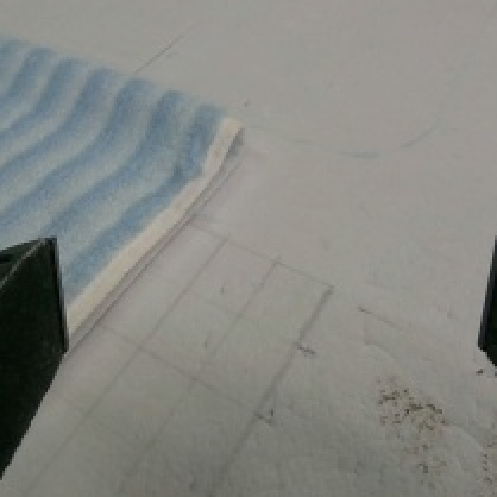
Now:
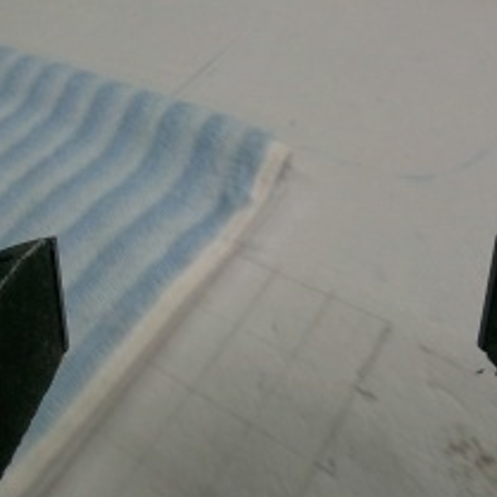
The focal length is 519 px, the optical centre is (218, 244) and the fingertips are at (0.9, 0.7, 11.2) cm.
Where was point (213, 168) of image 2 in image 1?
[167, 142]
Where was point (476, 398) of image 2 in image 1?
[408, 352]
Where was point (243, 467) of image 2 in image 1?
[187, 418]
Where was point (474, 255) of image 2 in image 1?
[412, 227]
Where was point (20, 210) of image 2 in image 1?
out of view
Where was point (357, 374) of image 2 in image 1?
[299, 332]
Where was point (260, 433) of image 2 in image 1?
[204, 387]
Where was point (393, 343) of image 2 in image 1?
[333, 305]
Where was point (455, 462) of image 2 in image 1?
[385, 409]
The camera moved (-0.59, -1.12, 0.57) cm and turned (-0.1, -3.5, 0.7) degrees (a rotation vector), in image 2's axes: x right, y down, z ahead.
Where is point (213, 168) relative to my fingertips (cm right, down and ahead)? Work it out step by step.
Same point in image 1: (167, 142)
Lens distortion: small
With the camera's turn undone = (167, 142) rotated by (0.1, 3.5, -0.7) degrees = (198, 142)
Disparity in y = 142 - 168 = -26 px
Pixels from centre = 142 - 244 = -102 px
Depth = (focal length * move down - pixels from centre * move ahead) / disparity = (519 * (-1.12) - (-102) * 0.57) / (-26) = (-581.28 - (-58.14)) / (-26) = -523.14 / (-26) = 20.1 cm
Right of the camera = (x - centre x) * depth / focal length = (213 - 218) * 20.1 / 519 = -0.2 cm
Down from the camera = (y - centre y) * depth / focal length = (168 - 244) * 20.1 / 519 = -2.9 cm
From the fingertips = (right, down, depth) - fingertips = (-0.2, -2.9, 20.1) - (0.9, 0.7, 11.2) = (-1.1, -3.6, 8.9) cm
Would the fingertips close on that exact spot? no
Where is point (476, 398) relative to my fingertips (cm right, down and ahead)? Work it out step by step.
Same point in image 1: (408, 352)
Lens distortion: small
With the camera's turn undone = (408, 352) rotated by (0.1, 3.5, -0.7) degrees = (446, 351)
Disparity in y = 351 - 398 = -47 px
Pixels from centre = 351 - 244 = 107 px
Depth = (focal length * move down - pixels from centre * move ahead) / disparity = (519 * (-1.12) - 107 * 0.57) / (-47) = (-581.28 - 60.99) / (-47) = -642.27 / (-47) = 13.7 cm
Right of the camera = (x - centre x) * depth / focal length = (476 - 218) * 13.7 / 519 = 6.8 cm
Down from the camera = (y - centre y) * depth / focal length = (398 - 244) * 13.7 / 519 = 4.1 cm
From the fingertips = (right, down, depth) - fingertips = (6.8, 4.1, 13.7) - (0.9, 0.7, 11.2) = (5.9, 3.4, 2.5) cm
Would the fingertips close on that exact spot? no
